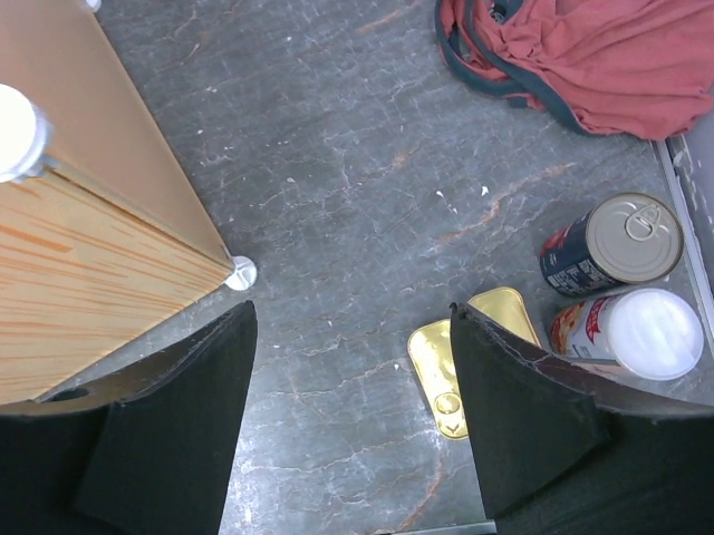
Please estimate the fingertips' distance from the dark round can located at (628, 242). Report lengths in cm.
28.9 centimeters
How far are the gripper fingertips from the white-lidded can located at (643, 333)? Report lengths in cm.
26.4 centimeters
